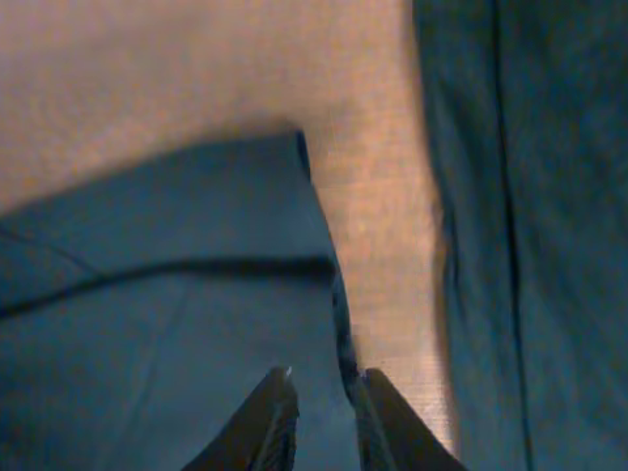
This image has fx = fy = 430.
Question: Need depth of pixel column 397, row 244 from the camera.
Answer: approximately 19.8 cm

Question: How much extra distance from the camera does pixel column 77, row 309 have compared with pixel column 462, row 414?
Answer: approximately 6.0 cm

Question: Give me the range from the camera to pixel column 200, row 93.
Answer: approximately 22.6 cm

